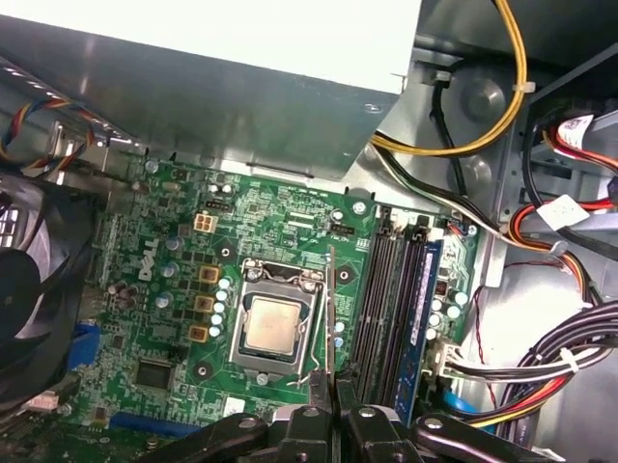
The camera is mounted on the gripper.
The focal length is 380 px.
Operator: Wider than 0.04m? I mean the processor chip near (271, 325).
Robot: no
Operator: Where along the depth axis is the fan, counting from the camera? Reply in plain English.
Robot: It's about 0.163m away.
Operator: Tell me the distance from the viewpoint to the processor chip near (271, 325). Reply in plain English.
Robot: That's 0.232m.
